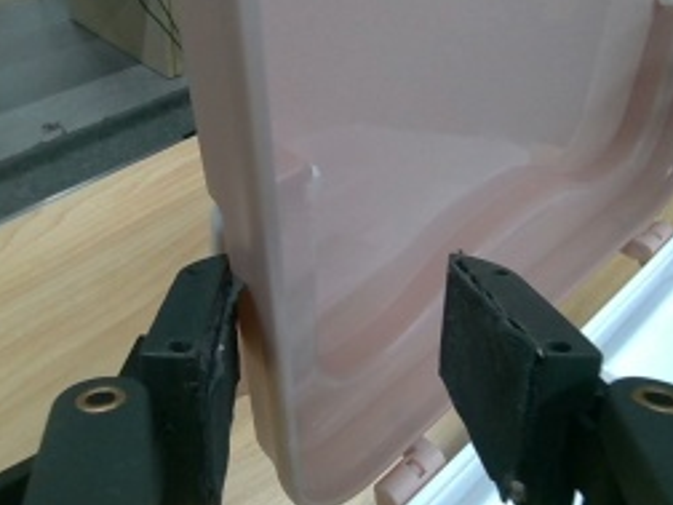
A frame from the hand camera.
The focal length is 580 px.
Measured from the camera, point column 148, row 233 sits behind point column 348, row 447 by 0.242 m.
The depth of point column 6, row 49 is 1.710 m.
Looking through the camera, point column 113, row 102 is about 1.557 m away.
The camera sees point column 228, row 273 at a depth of 0.096 m.
